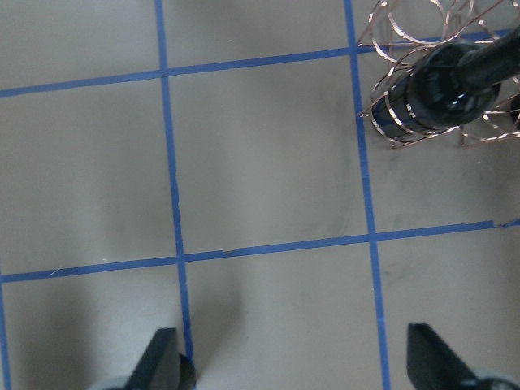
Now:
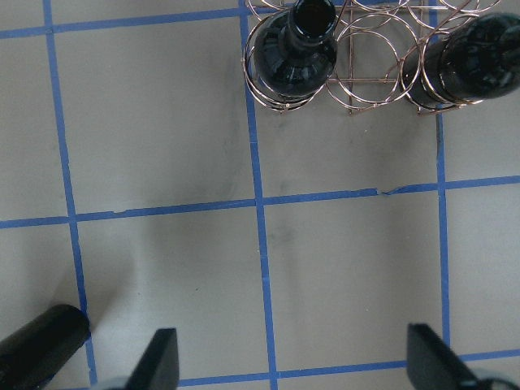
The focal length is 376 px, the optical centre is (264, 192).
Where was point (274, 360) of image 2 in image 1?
out of view
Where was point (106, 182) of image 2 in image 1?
[216, 220]
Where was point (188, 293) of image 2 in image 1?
[299, 336]
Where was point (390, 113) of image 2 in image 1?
[502, 145]
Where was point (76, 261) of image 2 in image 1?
[184, 303]
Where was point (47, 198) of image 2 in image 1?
[156, 238]
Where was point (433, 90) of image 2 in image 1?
out of view
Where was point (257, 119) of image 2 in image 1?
[369, 153]
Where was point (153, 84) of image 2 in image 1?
[264, 122]
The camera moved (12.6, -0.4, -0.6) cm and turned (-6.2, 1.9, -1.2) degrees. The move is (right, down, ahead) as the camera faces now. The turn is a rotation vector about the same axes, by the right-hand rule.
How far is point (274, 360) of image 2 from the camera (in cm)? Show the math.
In image 1: out of view, so can't triangulate
Estimated depth ≈ 50.9 cm
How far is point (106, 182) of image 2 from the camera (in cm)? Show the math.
In image 1: (216, 220)
Lens distortion: small
Corrected for the turn = (216, 220) rotated by (6.2, -1.9, 1.2) degrees = (203, 178)
Disparity in x = 203 − 106 = 97 px
Pixels from centre = 203 − 264 = -61 px
Depth = (focal length × move right − pixels from centre × move ahead) ÷ disparity = (376 × 12.6 − (-61) × (-0.6)) ÷ 97 = (4737.6 − 36.6) ÷ 97 = 4701 ÷ 97 = 48.5 cm
